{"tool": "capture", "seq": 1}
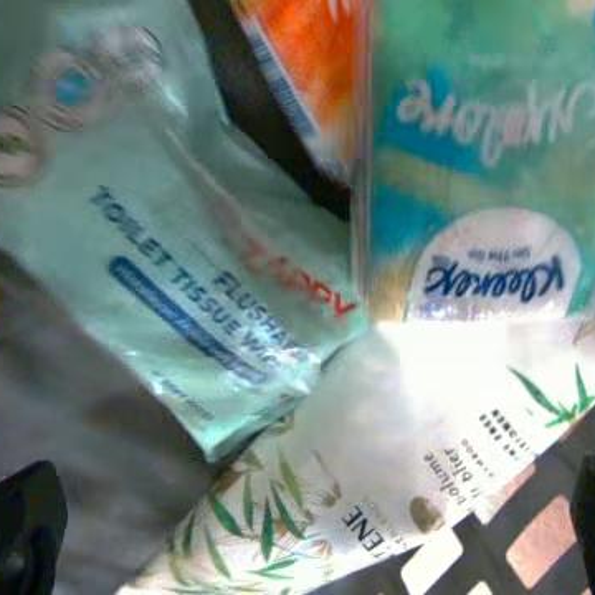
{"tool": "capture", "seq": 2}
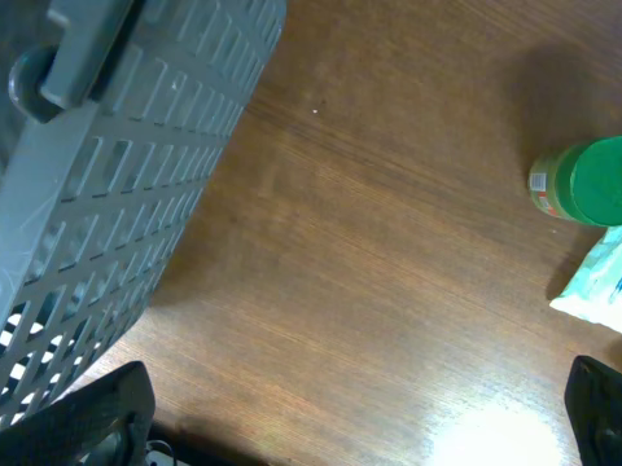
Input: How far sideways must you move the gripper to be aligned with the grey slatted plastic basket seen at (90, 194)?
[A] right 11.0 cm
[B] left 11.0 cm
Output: B
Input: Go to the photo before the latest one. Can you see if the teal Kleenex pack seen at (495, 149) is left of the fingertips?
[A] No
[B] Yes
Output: A
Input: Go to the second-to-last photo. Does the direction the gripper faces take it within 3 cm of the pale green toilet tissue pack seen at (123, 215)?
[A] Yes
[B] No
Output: B
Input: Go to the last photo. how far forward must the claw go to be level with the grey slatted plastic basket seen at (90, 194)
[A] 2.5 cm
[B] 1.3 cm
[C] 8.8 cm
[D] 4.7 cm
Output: C
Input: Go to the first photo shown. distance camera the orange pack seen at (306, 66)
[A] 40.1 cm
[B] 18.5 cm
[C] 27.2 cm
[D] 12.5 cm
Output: D
